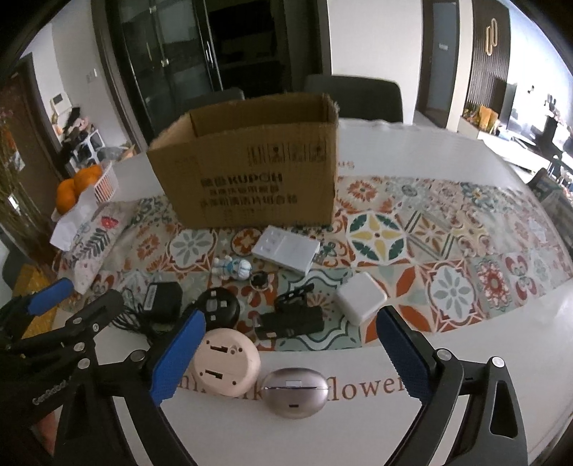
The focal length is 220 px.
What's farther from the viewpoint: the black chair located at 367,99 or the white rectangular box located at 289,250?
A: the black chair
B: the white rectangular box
A
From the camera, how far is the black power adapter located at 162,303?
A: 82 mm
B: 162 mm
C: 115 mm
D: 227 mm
D
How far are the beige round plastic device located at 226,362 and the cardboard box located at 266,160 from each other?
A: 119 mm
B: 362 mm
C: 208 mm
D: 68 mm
C
